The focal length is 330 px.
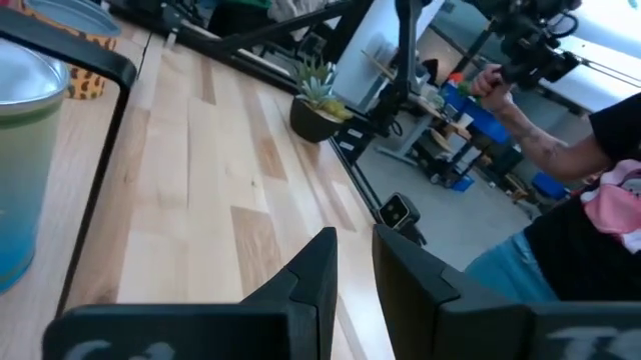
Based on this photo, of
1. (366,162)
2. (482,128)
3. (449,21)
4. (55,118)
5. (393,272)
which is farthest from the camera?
(449,21)

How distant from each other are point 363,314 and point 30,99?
0.979 feet

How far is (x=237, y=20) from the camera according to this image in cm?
199.5

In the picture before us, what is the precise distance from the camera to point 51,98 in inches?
4.18

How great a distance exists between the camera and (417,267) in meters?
0.07

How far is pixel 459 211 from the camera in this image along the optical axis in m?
3.33

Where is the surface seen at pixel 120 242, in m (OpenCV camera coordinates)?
(-0.150, 0.044, 0.237)

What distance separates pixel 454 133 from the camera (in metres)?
3.73

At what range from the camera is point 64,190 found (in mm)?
220

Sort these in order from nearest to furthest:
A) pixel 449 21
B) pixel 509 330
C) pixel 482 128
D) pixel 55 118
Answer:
1. pixel 509 330
2. pixel 55 118
3. pixel 482 128
4. pixel 449 21

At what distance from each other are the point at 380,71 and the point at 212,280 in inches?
150.59

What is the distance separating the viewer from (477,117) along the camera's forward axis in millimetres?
3476

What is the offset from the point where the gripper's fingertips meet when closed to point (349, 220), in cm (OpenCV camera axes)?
(2.5, 3.3, 34.2)

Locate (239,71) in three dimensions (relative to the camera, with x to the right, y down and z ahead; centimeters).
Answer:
(-18.0, -24.0, 69.4)

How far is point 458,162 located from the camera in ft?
12.19

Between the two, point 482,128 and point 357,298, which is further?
point 482,128

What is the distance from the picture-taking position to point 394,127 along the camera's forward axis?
999 mm

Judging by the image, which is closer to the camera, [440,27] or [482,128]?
[482,128]

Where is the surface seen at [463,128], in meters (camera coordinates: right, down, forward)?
(1.511, -0.595, 3.502)

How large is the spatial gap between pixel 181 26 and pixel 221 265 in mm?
563

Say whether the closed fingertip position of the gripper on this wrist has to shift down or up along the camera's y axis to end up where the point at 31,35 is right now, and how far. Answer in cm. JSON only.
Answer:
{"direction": "up", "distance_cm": 4.5}

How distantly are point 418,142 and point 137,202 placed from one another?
3844mm

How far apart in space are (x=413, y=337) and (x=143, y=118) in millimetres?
395

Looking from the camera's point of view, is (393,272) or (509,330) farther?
(393,272)

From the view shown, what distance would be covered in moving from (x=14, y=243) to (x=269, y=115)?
48.7cm

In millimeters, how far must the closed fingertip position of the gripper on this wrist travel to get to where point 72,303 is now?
184

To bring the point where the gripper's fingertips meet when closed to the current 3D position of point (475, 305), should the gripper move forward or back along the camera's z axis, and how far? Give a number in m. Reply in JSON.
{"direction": "back", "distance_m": 0.053}
